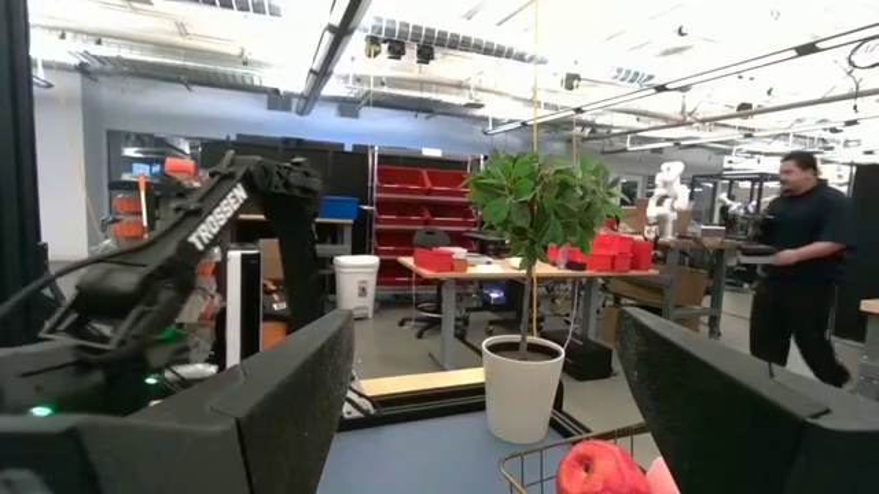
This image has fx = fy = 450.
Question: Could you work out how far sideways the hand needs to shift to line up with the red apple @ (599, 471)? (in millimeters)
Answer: Maybe 130 millimeters right.

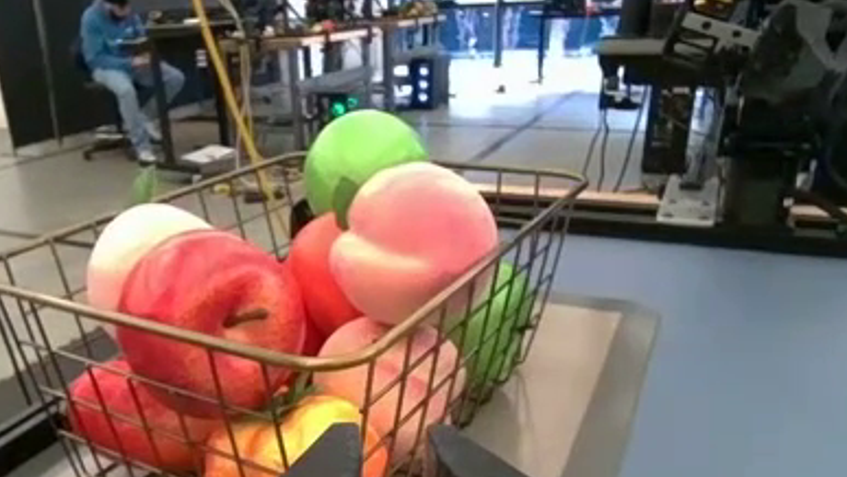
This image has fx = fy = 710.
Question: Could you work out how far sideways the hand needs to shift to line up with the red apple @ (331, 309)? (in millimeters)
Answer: Maybe 10 millimeters left.

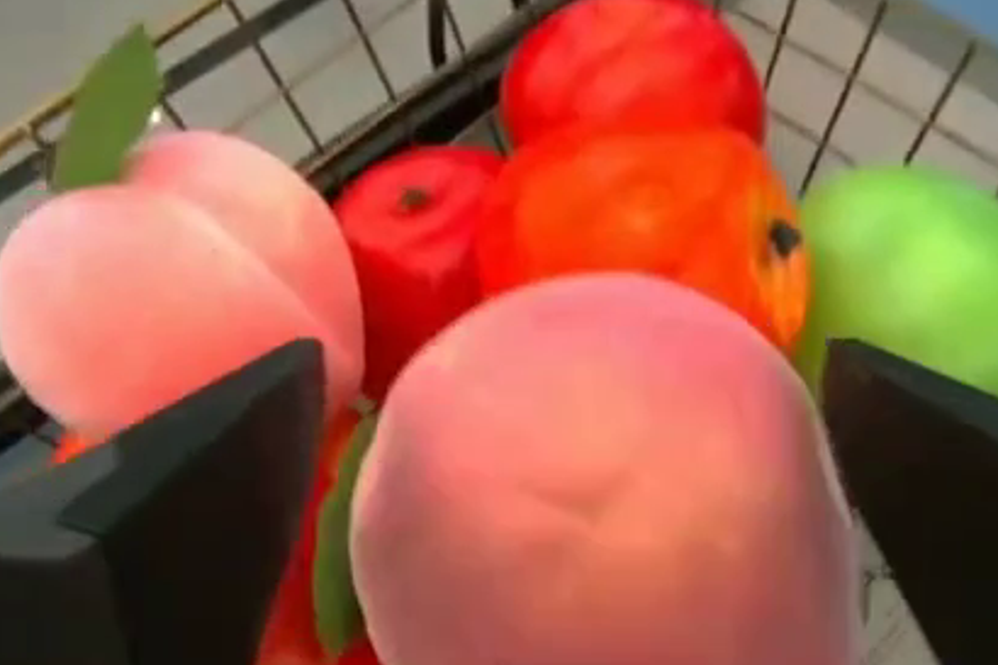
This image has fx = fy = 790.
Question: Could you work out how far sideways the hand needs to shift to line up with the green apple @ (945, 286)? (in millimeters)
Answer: Maybe 83 millimeters right.

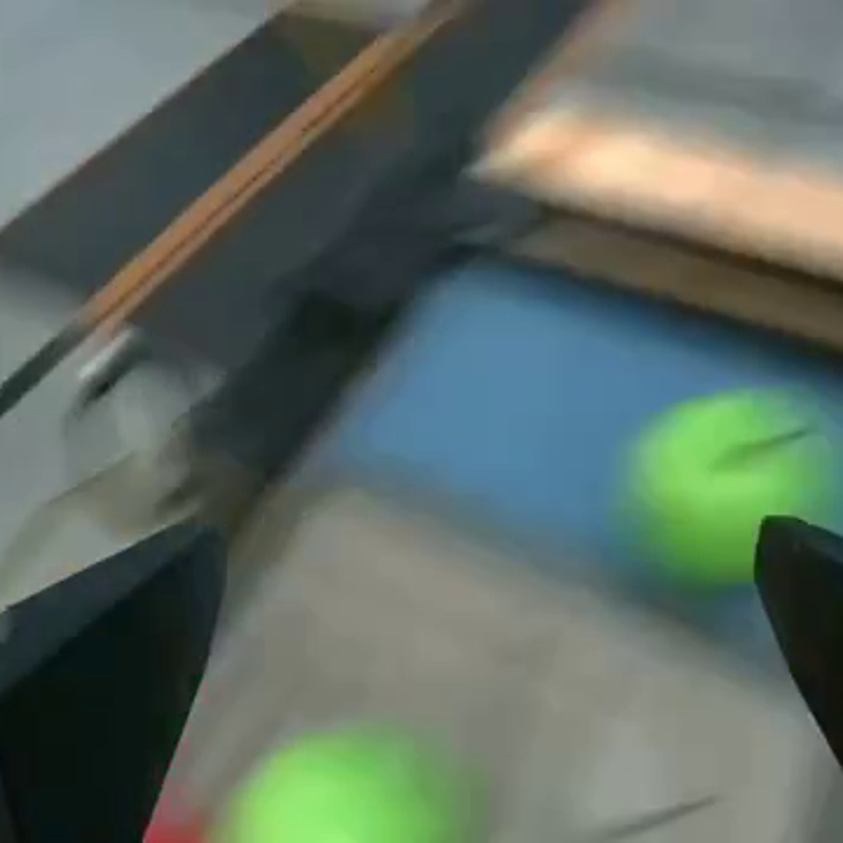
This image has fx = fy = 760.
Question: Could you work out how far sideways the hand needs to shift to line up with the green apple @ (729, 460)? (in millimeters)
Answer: Maybe 112 millimeters right.

